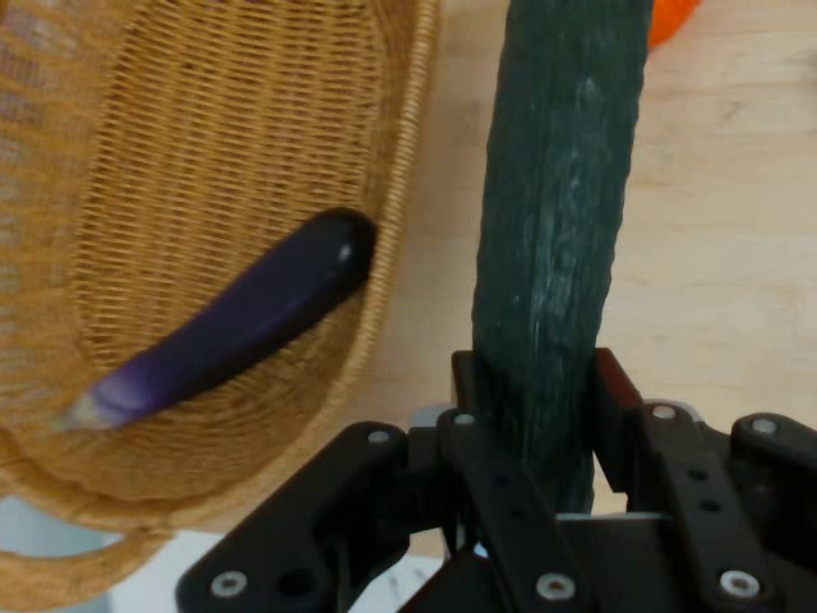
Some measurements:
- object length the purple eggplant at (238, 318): 182 mm
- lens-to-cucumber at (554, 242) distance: 175 mm
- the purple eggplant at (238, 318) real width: 38 mm
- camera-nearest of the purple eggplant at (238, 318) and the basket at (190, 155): the purple eggplant
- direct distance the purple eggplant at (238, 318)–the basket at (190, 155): 116 mm
